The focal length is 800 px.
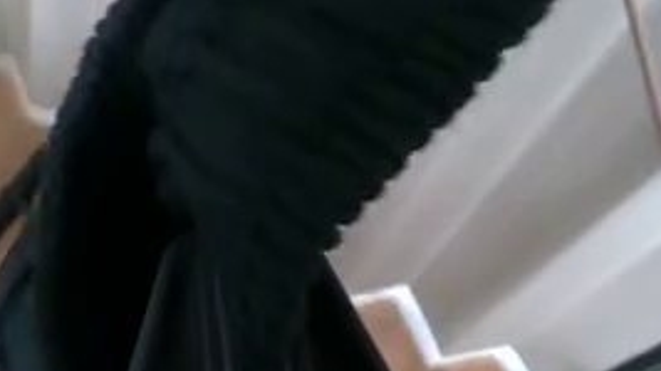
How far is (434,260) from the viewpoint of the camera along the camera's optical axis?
1.269m

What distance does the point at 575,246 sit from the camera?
39.44 inches

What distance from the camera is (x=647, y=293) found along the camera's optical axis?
1099 millimetres

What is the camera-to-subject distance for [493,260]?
114.2 centimetres

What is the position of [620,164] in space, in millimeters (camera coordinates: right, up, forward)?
(295, 18, 912)

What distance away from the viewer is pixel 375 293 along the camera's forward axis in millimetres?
1359

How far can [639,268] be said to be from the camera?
1.090m

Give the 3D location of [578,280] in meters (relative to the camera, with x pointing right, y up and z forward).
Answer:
(0.304, -0.123, 1.072)

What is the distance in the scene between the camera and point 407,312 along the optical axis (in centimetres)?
137.3

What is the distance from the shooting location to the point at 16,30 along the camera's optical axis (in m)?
1.235

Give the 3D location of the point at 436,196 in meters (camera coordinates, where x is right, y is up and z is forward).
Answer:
(0.134, -0.017, 1.095)

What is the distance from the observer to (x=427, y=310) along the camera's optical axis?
1.331m
